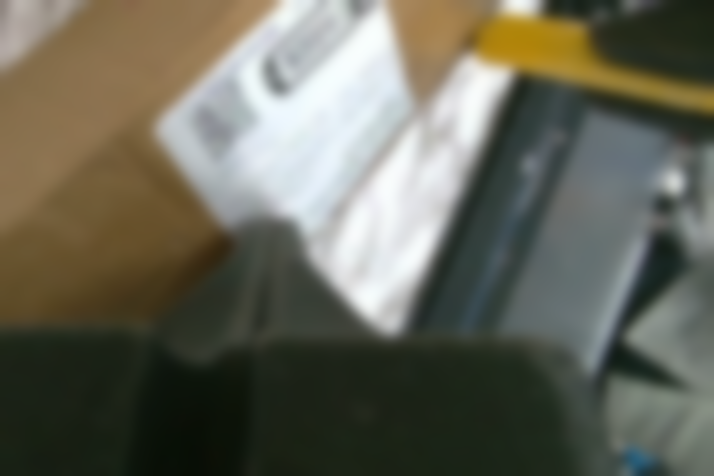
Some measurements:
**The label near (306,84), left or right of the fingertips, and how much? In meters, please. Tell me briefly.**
Should be 0.009 m right.

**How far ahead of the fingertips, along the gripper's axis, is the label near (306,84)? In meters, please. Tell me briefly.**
I'd say 0.025 m.

